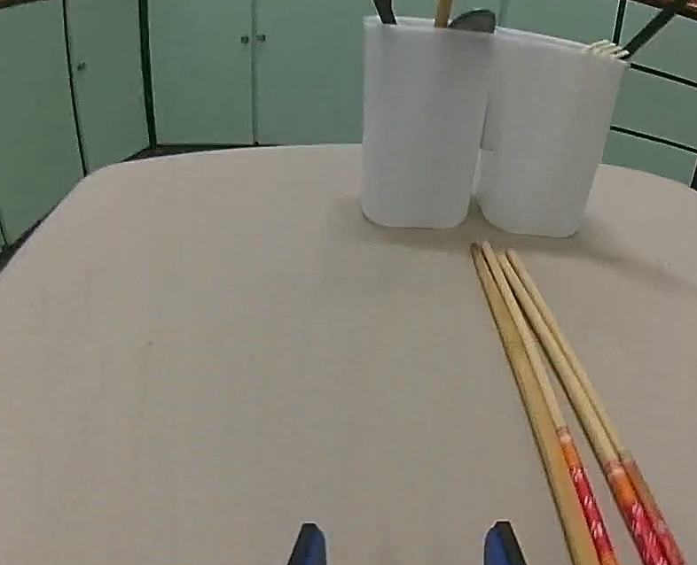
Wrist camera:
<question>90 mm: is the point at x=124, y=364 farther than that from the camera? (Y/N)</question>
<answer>Y</answer>
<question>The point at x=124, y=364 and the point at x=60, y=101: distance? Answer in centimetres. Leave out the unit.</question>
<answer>169.2</answer>
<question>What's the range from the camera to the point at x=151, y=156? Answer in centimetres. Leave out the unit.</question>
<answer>214.8</answer>
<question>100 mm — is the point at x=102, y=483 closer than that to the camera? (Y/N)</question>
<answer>N</answer>
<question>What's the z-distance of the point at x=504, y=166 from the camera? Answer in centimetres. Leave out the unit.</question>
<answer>31.4</answer>
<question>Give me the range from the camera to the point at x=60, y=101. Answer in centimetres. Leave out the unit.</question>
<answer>153.1</answer>
